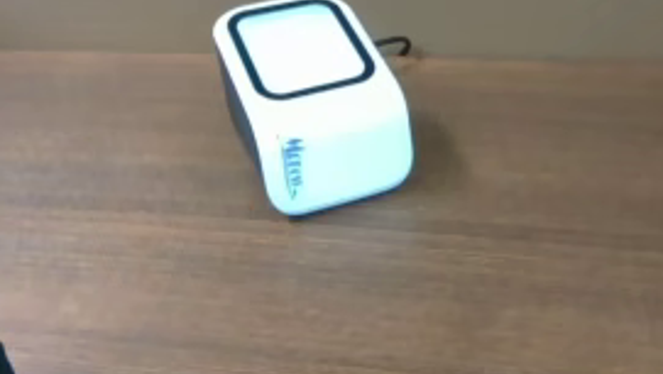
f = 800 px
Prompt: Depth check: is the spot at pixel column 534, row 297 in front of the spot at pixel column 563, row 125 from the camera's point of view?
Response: Yes

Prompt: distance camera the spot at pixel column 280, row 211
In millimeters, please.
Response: 466

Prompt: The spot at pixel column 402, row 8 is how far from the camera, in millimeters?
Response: 612

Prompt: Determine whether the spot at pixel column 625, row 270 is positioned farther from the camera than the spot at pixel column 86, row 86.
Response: No

